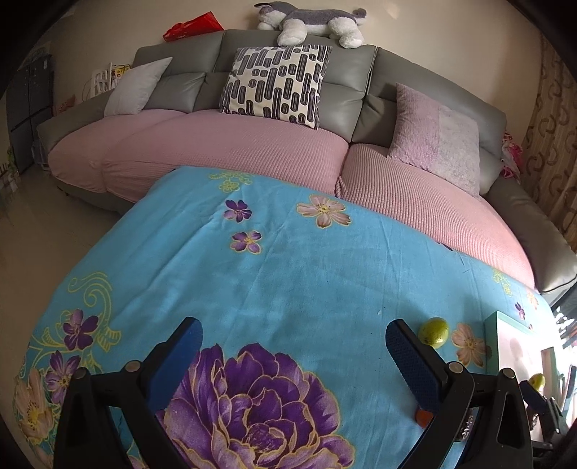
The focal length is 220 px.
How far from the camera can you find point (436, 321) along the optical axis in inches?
8.35

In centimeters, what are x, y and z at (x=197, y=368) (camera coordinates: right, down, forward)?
(-8.3, 9.9, 16.3)

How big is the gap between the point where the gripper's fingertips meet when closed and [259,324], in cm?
9.1

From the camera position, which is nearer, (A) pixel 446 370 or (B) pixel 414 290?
(A) pixel 446 370

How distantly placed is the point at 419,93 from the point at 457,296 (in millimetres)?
808

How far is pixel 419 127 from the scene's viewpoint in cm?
58.5

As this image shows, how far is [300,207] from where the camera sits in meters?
0.34

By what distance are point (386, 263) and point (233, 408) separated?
264mm

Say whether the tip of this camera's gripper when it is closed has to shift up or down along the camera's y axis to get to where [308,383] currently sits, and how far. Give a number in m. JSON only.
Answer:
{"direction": "down", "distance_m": 0.082}

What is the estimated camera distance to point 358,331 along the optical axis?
0.22 meters

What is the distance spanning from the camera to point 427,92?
0.64m

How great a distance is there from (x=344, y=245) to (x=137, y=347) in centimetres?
28.5

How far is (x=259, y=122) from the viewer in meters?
0.64

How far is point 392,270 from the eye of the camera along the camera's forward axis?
0.948 ft

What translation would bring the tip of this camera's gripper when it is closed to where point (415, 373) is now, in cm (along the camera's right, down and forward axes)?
(5.4, 1.7, -5.5)

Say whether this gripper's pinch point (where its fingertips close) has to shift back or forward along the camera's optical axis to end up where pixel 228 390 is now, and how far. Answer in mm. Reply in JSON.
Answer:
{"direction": "forward", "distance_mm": 27}

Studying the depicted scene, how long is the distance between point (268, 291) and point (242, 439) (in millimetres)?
153

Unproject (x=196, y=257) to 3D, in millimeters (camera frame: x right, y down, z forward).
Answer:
(-113, 3, 244)

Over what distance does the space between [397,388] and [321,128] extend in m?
0.84

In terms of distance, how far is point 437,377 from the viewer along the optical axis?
0.06 metres

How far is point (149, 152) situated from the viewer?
47.8cm

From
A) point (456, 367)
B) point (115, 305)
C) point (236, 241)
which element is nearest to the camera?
point (456, 367)

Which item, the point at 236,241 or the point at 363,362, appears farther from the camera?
the point at 236,241

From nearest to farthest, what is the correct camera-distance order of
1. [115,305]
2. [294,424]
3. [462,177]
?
[294,424]
[115,305]
[462,177]

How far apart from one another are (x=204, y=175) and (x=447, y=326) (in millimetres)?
441

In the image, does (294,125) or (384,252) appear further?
(294,125)

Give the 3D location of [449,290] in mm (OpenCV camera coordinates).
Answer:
(249, 56, 284)
